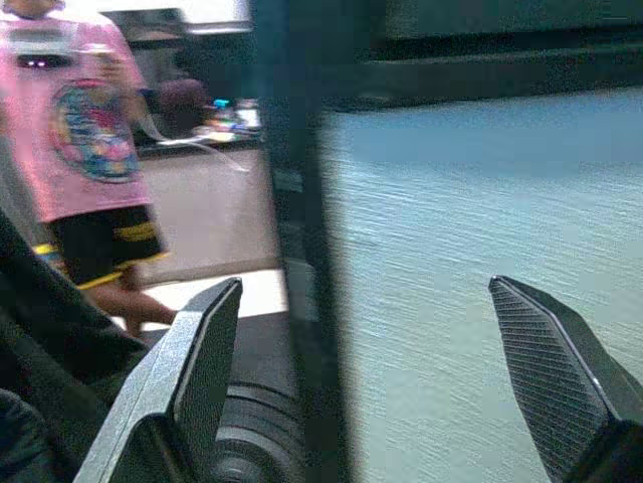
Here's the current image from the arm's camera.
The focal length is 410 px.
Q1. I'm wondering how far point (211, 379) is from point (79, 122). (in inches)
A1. That's roughly 52.1 inches.

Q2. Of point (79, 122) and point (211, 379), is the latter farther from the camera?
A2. No

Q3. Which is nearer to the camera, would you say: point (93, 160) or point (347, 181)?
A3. It looks like point (347, 181) is nearer.

